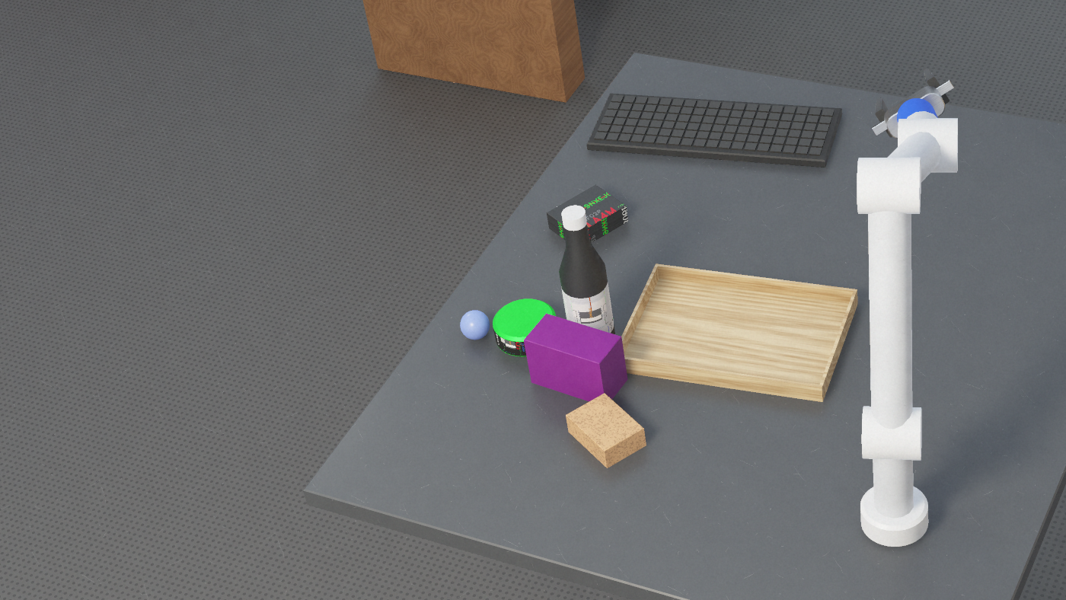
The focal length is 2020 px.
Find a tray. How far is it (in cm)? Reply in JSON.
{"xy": [738, 331], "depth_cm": 265.8}
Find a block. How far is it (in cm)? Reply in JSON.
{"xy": [575, 359], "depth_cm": 255.9}
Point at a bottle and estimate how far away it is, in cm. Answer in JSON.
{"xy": [584, 276], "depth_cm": 256.0}
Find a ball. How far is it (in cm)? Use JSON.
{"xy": [474, 324], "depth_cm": 269.5}
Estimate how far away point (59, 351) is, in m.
4.06
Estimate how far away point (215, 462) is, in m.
3.75
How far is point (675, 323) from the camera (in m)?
2.69
